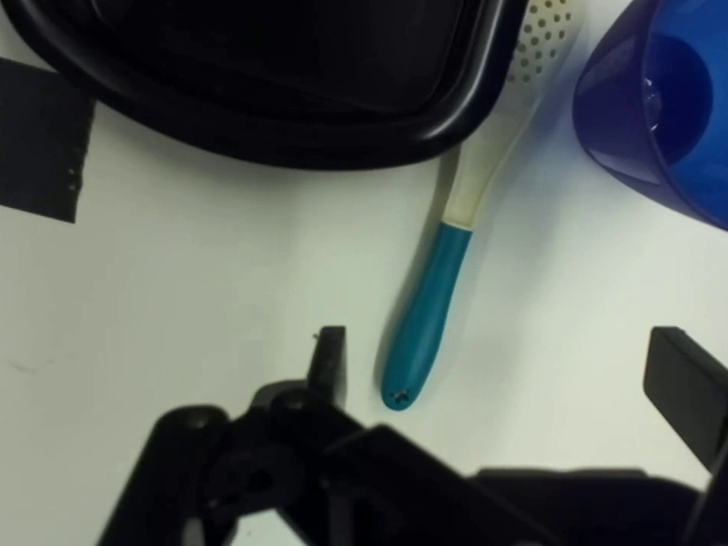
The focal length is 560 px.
(1) How far is the spot at (x=187, y=70) from me, looking through this camera?
(A) 189 mm
(B) 341 mm
(C) 1110 mm
(D) 615 mm
Solution: (A)
(2) The white table at (x=164, y=257) — depth?
(A) 212 mm
(B) 344 mm
(C) 131 mm
(D) 81 mm
Solution: (A)
(3) Need depth of the spot at (x=337, y=212) from the camera.
(A) 209 mm
(B) 96 mm
Solution: (A)
